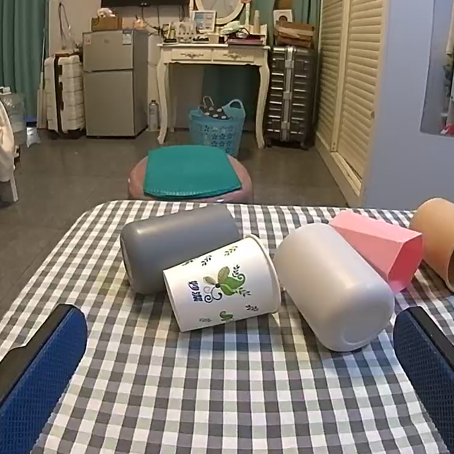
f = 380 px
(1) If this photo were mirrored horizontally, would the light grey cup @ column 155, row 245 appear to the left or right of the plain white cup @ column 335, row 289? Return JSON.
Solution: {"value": "right"}
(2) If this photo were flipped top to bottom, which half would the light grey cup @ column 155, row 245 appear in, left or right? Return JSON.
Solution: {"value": "left"}
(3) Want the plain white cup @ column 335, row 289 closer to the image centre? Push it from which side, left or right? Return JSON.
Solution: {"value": "right"}
